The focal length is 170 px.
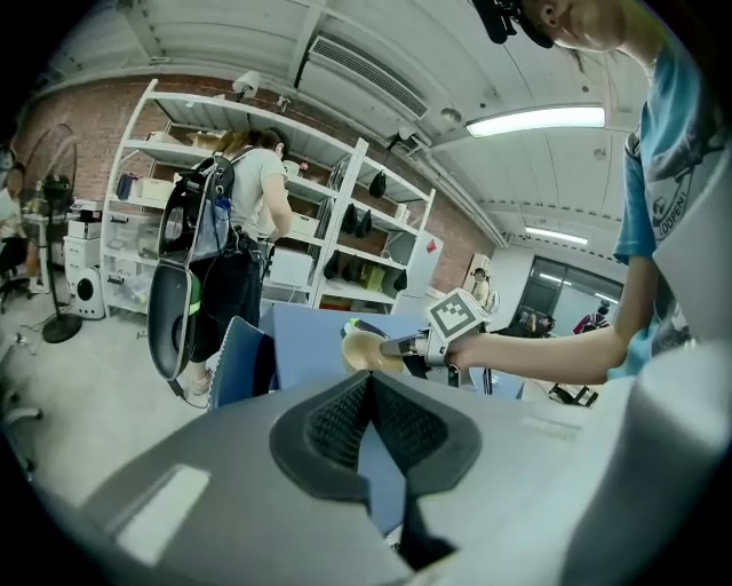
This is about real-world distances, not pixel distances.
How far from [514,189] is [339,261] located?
3002mm

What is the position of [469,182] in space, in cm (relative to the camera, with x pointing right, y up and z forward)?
(177.3, 188.8, 247.4)

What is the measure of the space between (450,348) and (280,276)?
1267 mm

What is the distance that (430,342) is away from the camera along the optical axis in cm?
24.0

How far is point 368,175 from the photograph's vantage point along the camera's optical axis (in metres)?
1.61

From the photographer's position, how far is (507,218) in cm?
305.6

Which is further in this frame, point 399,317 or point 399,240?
point 399,240

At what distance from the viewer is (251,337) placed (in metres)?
0.35

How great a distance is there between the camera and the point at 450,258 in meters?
3.27

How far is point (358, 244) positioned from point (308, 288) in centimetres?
103.4

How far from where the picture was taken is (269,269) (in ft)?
3.97

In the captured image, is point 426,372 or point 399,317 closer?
point 426,372

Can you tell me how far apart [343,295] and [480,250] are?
3908 mm

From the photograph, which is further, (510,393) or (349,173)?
(349,173)

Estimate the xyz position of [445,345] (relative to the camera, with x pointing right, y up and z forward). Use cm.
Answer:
(10.8, -7.7, 22.3)

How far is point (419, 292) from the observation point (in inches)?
87.94

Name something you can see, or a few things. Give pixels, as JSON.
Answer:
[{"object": "backpack", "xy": [209, 227]}]

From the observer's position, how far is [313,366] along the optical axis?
1.059 ft
